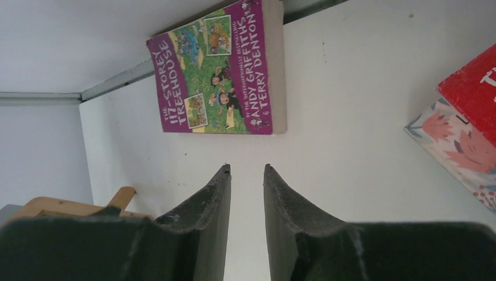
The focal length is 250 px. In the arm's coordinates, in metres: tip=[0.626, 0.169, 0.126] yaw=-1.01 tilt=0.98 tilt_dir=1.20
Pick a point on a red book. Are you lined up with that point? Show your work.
Red book: at (467, 88)
Where the gripper would land if it went straight down: (326, 144)
Gap right in the image ≈ 0.094 m
Gap up in the image ≈ 0.047 m
Image right, in the arm's axes = (cos(yaw), sin(yaw)) = (cos(-1.01), sin(-1.01)) = (0.532, -0.847)
Image up, in the arm's axes = (-sin(yaw), cos(yaw)) = (0.847, 0.532)
Move = gap right × image right + gap up × image up = 0.094 × (0.532, -0.847) + 0.047 × (0.847, 0.532) = (0.090, -0.055) m
Goal = tip + move = (0.626, 0.169) + (0.090, -0.055) = (0.716, 0.114) m
Length of the move = √(0.090² + (-0.055)²) = 0.105 m
Lined up (within 0.02 m)? 0.105 ≥ 0.02, so no
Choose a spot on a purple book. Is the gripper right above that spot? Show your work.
Purple book: at (217, 98)
Where the gripper would land if it went straight down: (326, 144)
Gap right in the image ≈ -0.118 m
Gap up in the image ≈ 0.041 m
Image right, in the arm's axes = (cos(yaw), sin(yaw)) = (cos(-1.01), sin(-1.01)) = (0.532, -0.847)
Image up, in the arm's axes = (-sin(yaw), cos(yaw)) = (0.847, 0.532)
Move = gap right × image right + gap up × image up = -0.118 × (0.532, -0.847) + 0.041 × (0.847, 0.532) = (-0.028, 0.122) m
Goal = tip + move = (0.626, 0.169) + (-0.028, 0.122) = (0.598, 0.291) m
Length of the move = √((-0.028)² + 0.122²) = 0.125 m
Lined up (within 0.02 m)? 0.125 ≥ 0.02, so no
